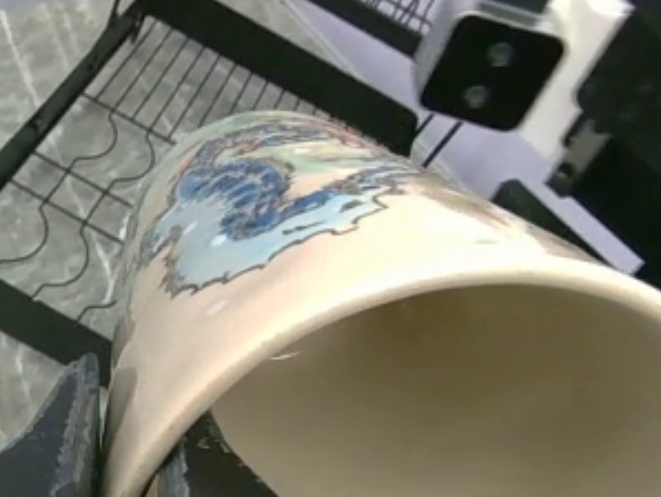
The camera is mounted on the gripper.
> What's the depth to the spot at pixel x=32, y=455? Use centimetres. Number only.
9.7
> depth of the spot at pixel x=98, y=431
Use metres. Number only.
0.114
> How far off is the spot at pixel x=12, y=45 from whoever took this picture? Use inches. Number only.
29.8
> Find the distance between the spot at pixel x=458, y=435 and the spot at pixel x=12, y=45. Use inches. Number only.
27.3
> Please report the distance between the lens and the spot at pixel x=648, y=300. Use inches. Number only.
4.4
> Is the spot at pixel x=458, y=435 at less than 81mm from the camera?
No.
